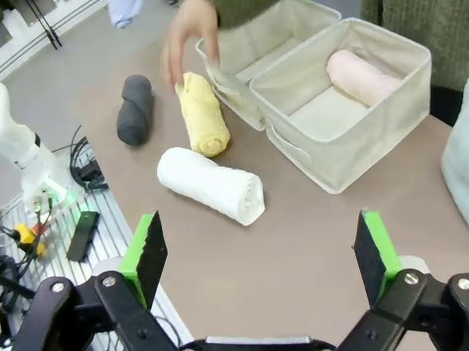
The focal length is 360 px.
If the image were flipped so that left becomes right, which side of the white roll at (231, 191) would the pale pink roll at (353, 75) be on, right or left?
Left.
A mislabeled point sits on the white roll at (231, 191) although it was supposed to mark the pale pink roll at (353, 75). Is the mistake an offset to the left or right?
Left.
If a gradient fades the image to black at its bottom edge, which of the white roll at (231, 191) or the pale pink roll at (353, 75) would be dimmed more?
The white roll.
